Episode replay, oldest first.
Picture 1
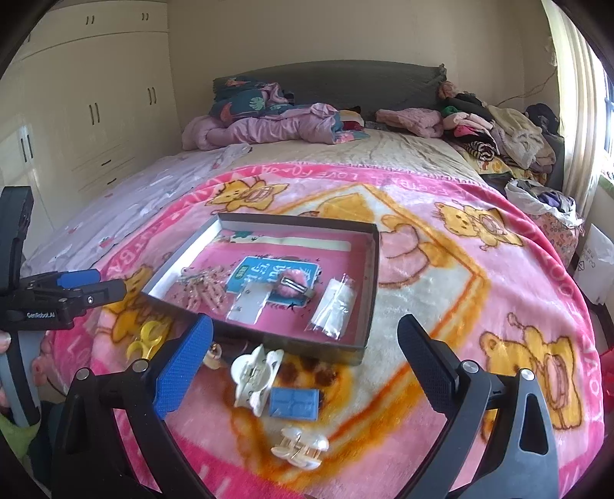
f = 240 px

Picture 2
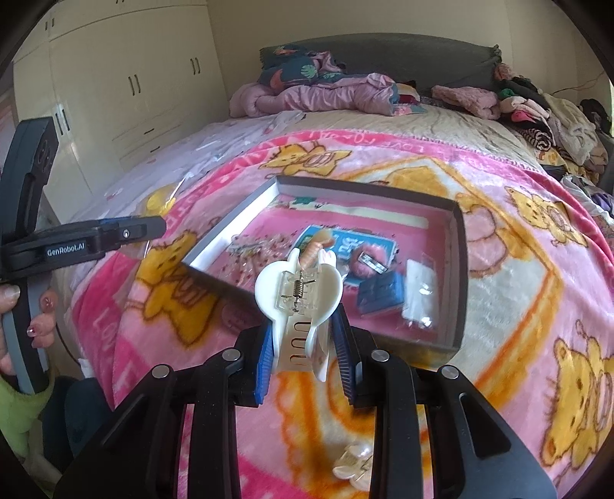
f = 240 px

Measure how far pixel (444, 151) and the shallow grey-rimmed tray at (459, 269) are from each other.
0.479 m.
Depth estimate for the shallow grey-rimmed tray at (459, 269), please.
0.213 m.
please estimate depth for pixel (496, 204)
0.323 m.
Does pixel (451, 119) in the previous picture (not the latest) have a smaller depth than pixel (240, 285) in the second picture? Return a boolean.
False
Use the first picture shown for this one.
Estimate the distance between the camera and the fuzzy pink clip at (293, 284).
0.290 m.
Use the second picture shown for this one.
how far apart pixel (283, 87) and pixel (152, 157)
0.897 m.
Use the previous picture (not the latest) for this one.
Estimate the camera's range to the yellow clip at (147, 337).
0.243 m.
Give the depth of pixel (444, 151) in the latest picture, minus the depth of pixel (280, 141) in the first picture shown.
-0.772 m.
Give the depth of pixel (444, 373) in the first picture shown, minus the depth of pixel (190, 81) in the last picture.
-1.788 m.
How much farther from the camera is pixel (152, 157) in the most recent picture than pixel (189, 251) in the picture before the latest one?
0.719 m.
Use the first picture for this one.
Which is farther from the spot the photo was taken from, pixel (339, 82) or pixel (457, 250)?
Pixel (339, 82).
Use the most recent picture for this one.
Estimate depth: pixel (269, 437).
0.148 m.
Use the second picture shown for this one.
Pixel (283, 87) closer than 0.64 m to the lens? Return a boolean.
False
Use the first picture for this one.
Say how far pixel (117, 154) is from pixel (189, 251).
2.328 m.
